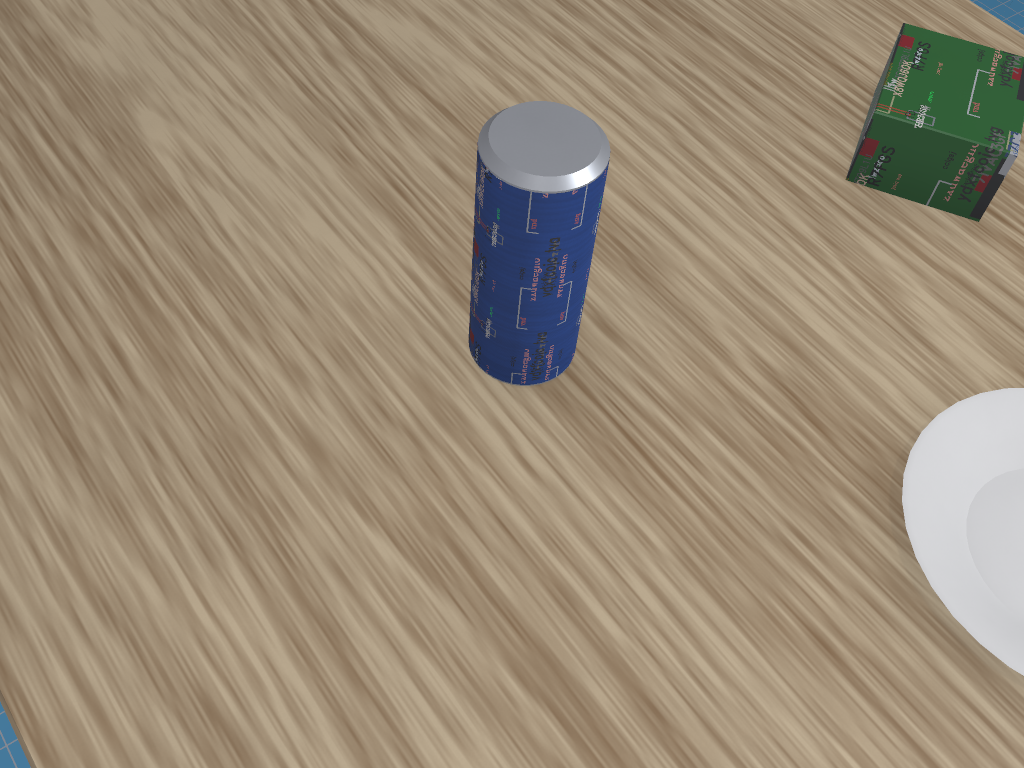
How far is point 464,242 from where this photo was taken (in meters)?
0.562

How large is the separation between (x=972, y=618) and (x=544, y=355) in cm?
21.3

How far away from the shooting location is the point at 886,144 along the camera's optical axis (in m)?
0.582

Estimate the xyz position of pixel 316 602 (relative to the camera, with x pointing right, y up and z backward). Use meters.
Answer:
(-0.081, -0.091, -0.435)

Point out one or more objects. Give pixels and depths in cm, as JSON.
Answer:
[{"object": "box", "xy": [942, 123], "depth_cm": 56.8}]

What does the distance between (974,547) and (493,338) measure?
0.234 m

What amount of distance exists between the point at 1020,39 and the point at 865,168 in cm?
20.8

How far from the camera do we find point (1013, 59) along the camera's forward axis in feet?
1.992

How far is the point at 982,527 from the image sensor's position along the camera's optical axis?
0.472 m

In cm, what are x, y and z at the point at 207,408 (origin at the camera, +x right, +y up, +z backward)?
(-14.2, -1.1, -48.8)

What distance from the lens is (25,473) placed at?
0.462m

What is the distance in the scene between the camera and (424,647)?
0.426 meters

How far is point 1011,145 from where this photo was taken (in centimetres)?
56.1

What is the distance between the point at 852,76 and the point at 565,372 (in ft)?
1.027

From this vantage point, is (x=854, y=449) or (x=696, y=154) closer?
(x=854, y=449)

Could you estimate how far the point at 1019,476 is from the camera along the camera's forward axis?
48.9cm

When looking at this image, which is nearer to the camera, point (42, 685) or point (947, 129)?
point (42, 685)

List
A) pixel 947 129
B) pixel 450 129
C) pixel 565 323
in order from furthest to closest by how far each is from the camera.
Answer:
pixel 450 129 > pixel 947 129 > pixel 565 323
